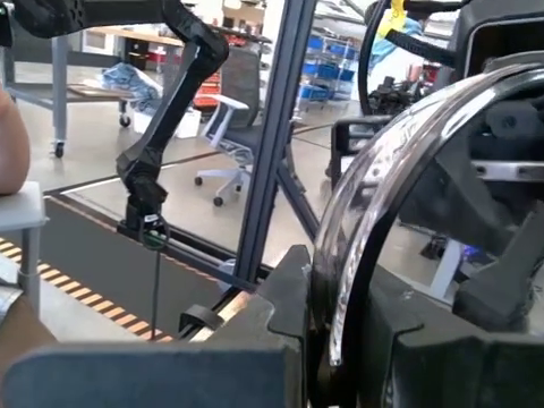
the surface at 350,219 camera depth: 0.09 meters
farther of the surface at 100,281 and the surface at 200,113: the surface at 200,113
the surface at 98,158 range from camera: 3.02 meters
nearest to cam (the surface at 271,110|the surface at 146,58): the surface at 271,110
spatial distance the surface at 98,158 to the surface at 100,281: 1.66 meters
